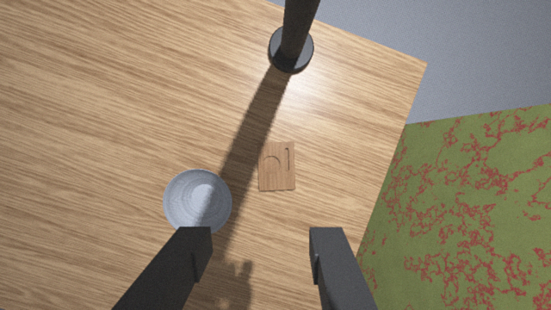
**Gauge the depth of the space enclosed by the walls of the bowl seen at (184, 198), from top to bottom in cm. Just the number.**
4.6

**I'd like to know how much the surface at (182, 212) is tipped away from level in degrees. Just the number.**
50

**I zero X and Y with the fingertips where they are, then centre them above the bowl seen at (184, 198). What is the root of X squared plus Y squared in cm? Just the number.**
14.4

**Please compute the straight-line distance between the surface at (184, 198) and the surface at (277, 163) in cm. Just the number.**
20.1

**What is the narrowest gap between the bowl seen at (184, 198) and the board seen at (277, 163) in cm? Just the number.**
6.2

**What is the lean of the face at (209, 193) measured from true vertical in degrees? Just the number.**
90

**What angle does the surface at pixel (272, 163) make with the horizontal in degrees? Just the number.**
1

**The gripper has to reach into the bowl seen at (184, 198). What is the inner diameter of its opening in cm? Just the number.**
12.6

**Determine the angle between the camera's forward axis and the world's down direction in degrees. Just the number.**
3

